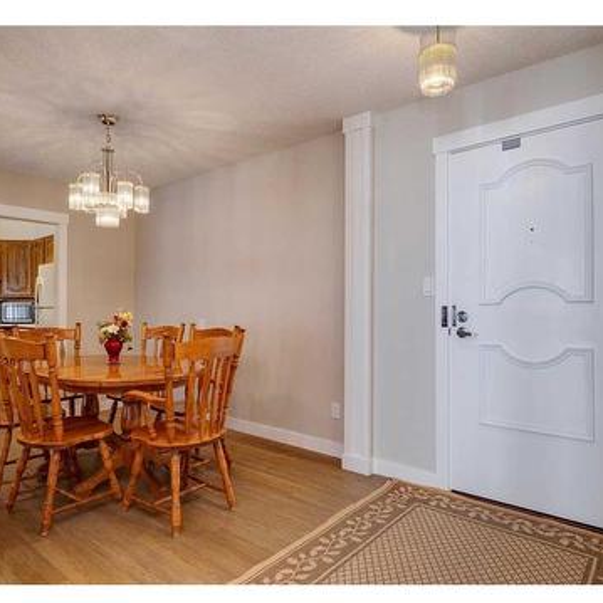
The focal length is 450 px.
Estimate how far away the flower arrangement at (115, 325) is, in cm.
278.7
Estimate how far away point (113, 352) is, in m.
2.789
